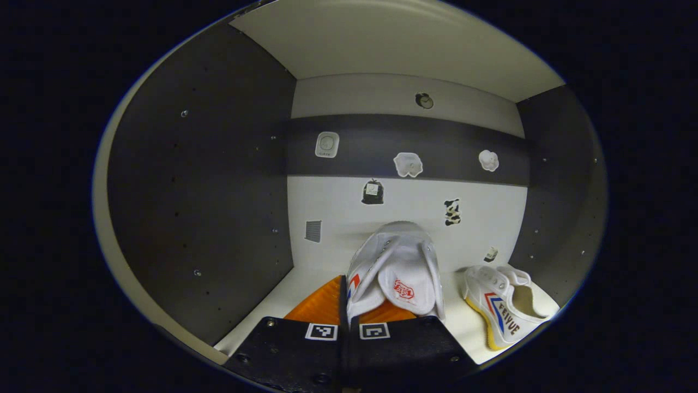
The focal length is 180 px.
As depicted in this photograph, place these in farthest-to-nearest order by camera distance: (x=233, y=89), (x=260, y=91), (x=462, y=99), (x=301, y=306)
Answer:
1. (x=462, y=99)
2. (x=260, y=91)
3. (x=233, y=89)
4. (x=301, y=306)

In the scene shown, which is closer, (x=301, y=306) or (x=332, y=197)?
(x=301, y=306)

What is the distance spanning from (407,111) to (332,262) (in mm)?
341

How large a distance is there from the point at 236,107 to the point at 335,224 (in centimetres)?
24.7

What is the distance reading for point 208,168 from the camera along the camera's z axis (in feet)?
0.393

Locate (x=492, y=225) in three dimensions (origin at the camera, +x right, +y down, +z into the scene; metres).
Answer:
(0.289, 0.062, 0.256)

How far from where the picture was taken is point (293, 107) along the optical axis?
0.256 metres

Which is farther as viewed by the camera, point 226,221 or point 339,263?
point 339,263

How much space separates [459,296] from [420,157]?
0.277 meters

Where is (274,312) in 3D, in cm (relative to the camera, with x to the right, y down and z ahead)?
(-10.2, 17.8, 17.2)

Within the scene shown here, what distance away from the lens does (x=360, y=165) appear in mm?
267

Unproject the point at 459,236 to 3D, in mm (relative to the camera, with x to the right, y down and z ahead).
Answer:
(209, 83, 271)

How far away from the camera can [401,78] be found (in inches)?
9.68

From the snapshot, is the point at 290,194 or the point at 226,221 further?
the point at 290,194

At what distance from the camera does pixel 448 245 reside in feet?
0.910

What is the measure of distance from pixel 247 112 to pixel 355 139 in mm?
167

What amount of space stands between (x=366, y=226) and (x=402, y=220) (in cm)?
6.3

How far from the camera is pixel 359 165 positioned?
267 millimetres

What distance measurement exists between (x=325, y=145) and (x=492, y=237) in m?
0.382

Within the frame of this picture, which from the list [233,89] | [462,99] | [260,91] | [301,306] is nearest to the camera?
[301,306]

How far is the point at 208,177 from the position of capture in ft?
0.397

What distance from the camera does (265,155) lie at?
21.2 cm

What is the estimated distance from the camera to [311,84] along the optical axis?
248 millimetres
